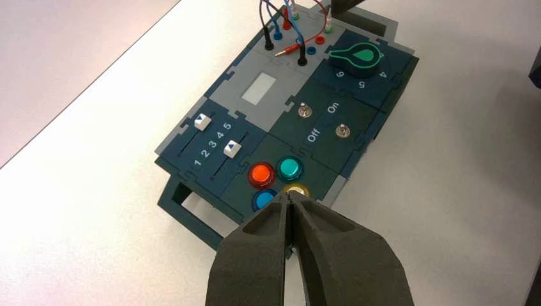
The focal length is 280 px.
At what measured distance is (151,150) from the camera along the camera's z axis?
44.9cm

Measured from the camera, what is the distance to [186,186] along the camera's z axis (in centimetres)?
34.2

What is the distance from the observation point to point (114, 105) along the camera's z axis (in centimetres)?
49.2

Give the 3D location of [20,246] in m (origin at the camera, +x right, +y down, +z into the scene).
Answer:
(-0.371, 0.140, 0.405)

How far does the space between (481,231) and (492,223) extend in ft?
0.06

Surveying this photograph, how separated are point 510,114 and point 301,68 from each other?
0.33m

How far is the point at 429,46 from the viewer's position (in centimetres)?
47.6

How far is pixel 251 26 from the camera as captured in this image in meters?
0.54

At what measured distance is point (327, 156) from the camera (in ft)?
1.06

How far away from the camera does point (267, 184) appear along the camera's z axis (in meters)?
0.31

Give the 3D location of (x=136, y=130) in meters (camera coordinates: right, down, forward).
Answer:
(-0.227, -0.039, 0.467)

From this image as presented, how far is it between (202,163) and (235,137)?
5.1cm

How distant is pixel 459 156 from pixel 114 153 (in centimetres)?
53.3

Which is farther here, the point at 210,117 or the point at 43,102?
the point at 43,102

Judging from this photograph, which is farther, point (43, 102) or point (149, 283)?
point (43, 102)

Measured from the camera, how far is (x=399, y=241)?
1.180ft

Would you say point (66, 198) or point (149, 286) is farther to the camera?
point (66, 198)

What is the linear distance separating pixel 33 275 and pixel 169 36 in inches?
18.01

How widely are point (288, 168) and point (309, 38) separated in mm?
204

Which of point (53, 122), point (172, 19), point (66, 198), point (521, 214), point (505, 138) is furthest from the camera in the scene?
point (172, 19)

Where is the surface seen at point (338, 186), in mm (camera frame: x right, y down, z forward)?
(76, 37, 308)

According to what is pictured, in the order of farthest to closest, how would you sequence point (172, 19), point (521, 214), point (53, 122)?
point (172, 19) → point (53, 122) → point (521, 214)

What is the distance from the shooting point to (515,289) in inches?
12.86
